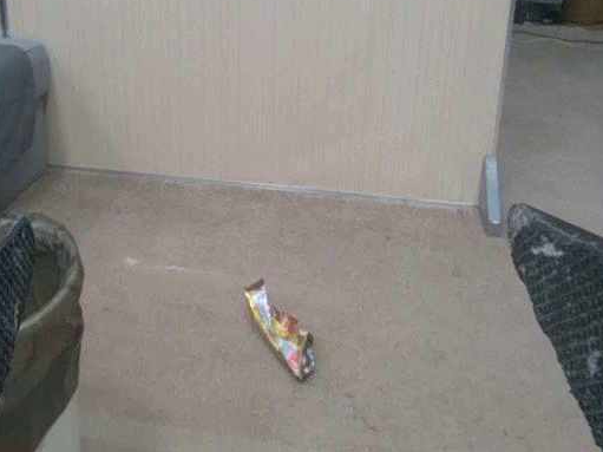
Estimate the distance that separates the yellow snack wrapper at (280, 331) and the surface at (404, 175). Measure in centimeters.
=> I'd say 66.8 centimeters.
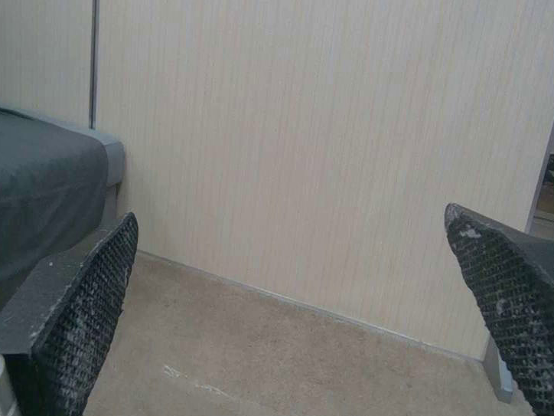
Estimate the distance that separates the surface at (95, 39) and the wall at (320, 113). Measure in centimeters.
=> I'd say 73.3 centimeters.
